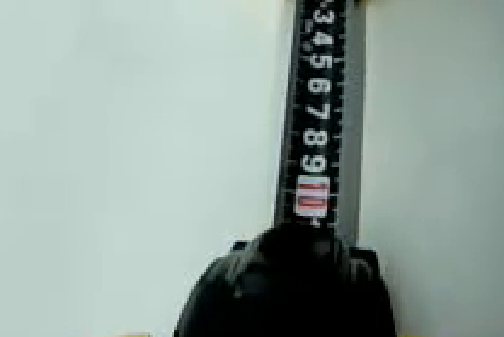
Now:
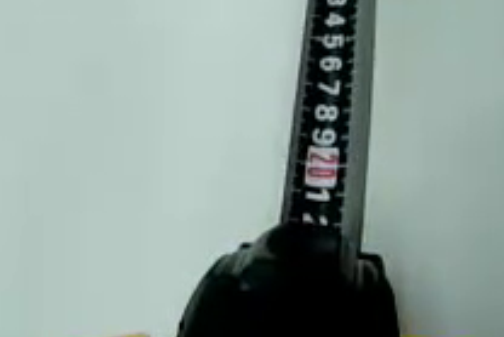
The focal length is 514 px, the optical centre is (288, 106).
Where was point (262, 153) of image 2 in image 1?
[253, 155]
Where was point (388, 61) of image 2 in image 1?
[379, 60]
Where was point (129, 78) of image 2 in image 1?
[118, 81]
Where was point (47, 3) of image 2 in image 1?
[34, 6]
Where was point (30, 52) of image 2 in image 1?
[18, 55]
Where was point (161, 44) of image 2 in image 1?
[149, 46]
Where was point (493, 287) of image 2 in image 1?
[486, 286]
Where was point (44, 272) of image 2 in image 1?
[37, 278]
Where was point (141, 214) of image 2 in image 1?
[132, 218]
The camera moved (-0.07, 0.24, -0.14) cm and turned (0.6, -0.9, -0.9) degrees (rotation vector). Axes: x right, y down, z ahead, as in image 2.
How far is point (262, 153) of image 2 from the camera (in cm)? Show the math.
Same point in image 1: (253, 155)
Lens distortion: small
Corrected for the turn = (253, 155) rotated by (-0.6, 0.9, 0.9) degrees = (260, 160)
Disparity in y = 160 - 153 = 7 px, too small to triangulate
Depth by eye: about 19.0 cm
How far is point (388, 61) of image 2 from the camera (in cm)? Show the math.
Same point in image 1: (379, 60)
Lens distortion: small
Corrected for the turn = (379, 60) rotated by (-0.6, 0.9, 0.9) degrees = (388, 67)
Disparity in y = 67 - 61 = 6 px, too small to triangulate
Depth by eye: about 20.4 cm
